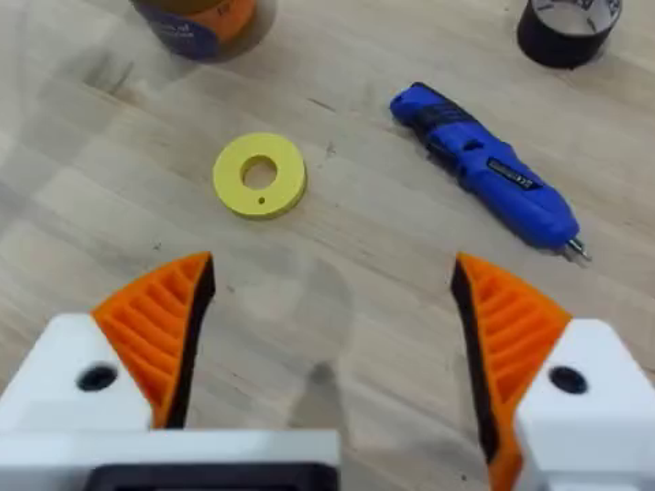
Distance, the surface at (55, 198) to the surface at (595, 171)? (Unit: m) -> About 0.532 m
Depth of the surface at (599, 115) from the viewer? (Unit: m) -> About 0.495 m
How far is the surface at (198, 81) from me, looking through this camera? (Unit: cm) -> About 53.5 cm
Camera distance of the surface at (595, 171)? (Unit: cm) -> About 47.7 cm
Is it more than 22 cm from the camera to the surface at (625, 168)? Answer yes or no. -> Yes
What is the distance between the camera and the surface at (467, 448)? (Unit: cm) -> About 40.9 cm
